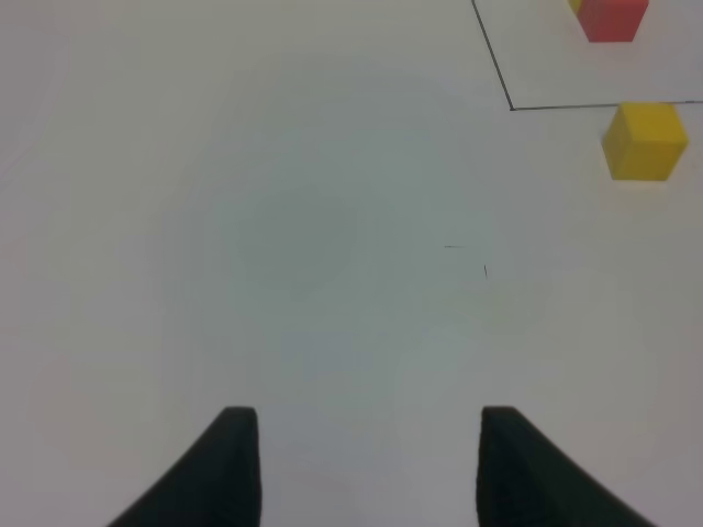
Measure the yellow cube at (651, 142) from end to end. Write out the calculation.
True span ≈ 5.2 cm
Edge pixels: (602, 142), (688, 142)
Span in the image = 688 - 602 = 86 px
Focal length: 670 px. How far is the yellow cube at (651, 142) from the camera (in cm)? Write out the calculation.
Distance from the camera = focal length · true span / span in the image = 670 · 5.2 / 86 = 40.5 cm
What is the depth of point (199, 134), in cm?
42.7
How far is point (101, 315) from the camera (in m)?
0.33
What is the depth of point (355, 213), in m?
0.38
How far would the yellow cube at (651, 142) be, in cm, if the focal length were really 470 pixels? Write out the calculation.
Distance from the camera = focal length · true span / span in the image = 470 · 5.2 / 86 = 28.4 cm
